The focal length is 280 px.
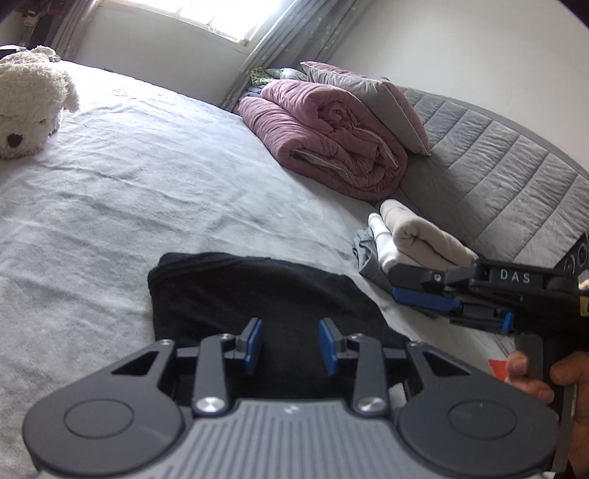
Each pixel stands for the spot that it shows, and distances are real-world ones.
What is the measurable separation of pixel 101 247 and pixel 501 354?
2.542ft

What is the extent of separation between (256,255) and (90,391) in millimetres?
252

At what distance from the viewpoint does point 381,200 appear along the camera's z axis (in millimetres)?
1002

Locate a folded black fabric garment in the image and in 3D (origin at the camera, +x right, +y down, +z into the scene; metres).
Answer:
(236,294), at (-0.035, 0.023, 0.175)

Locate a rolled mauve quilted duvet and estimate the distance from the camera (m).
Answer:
[331, 136], 0.796 m

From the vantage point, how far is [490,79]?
799mm

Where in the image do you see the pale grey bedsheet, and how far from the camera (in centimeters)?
[154,177], 31.3 centimeters

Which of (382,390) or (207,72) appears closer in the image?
(382,390)

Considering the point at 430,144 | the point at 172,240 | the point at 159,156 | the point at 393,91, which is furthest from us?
the point at 430,144

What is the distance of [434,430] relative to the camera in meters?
0.046

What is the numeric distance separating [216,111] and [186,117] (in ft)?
1.362

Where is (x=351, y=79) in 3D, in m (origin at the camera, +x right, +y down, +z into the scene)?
(0.219, -0.641, 0.810)

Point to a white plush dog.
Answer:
(29, 107)

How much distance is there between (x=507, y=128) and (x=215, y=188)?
1078 millimetres

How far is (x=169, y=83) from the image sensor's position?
5.585ft

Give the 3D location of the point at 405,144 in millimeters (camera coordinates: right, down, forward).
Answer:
(436, -434, 914)

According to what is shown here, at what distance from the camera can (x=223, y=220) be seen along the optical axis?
1.060 ft

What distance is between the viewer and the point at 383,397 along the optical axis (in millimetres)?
62

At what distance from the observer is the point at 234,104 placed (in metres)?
1.842

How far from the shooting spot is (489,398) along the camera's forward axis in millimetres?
52

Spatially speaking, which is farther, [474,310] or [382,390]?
[474,310]
